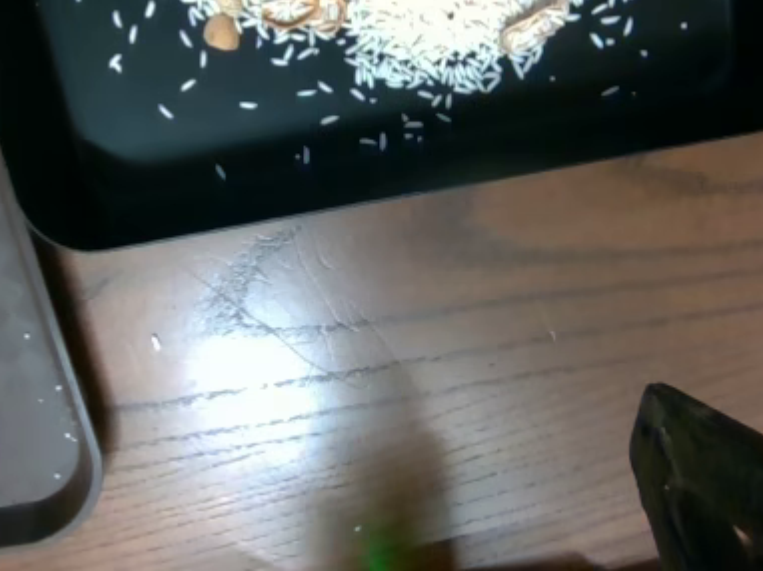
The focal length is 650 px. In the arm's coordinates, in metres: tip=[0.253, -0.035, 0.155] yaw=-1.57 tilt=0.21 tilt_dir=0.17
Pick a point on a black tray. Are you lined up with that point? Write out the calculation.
Black tray: pixel (116, 184)
Going straight down, the gripper lands at: (315, 223)
Error right in the image ≈ -0.080 m
Error up in the image ≈ 0.007 m
Image right, in the arm's axes = (cos(yaw), sin(yaw)) = (cos(-1.57), sin(-1.57)) = (0.001, -1.000)
Image up, in the arm's axes = (-sin(yaw), cos(yaw)) = (1.000, 0.001)
Move = error right × image right + error up × image up = -0.080 × (0.001, -1.000) + 0.007 × (1.000, 0.001) = (0.007, 0.080) m
Target = tip + move = (0.253, -0.035) + (0.007, 0.080) = (0.260, 0.045) m
Length of the move = √(0.007² + 0.080²) = 0.080 m
Lined up (within 0.02 m)? 0.080 ≥ 0.02, so no
